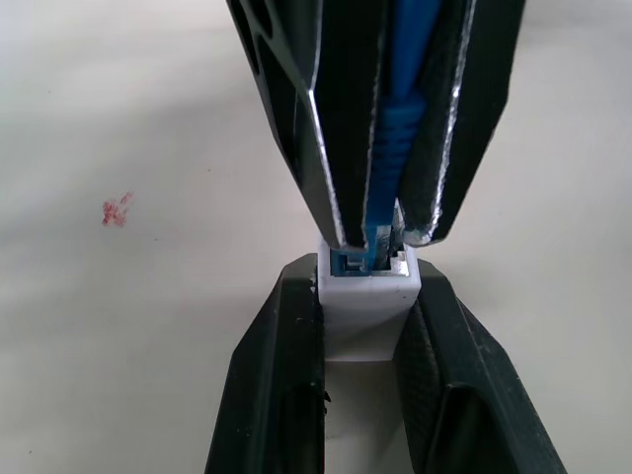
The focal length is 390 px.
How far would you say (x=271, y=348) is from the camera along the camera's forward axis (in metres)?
0.064

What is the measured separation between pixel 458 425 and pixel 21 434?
0.309 feet

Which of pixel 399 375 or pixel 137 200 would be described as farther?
pixel 137 200

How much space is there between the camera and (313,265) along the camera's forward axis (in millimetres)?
81

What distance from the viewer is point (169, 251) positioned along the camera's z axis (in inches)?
4.51

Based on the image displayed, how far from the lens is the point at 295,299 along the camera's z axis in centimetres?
7.1

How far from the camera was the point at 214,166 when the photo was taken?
0.133 m

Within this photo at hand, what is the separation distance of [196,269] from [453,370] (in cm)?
7.6

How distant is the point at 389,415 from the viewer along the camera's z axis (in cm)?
8.6

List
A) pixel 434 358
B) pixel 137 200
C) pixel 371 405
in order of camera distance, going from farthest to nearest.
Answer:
1. pixel 137 200
2. pixel 371 405
3. pixel 434 358

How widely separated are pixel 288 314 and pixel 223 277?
0.150ft

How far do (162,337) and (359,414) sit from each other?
0.053 meters

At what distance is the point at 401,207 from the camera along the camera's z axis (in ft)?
0.200

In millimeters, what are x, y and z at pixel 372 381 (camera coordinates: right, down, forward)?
(13, 33, 89)

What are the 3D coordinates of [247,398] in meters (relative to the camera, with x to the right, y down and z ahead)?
(-0.011, 0.025, 0.060)

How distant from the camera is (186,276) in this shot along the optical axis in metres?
0.110

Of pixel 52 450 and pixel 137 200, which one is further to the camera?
pixel 137 200
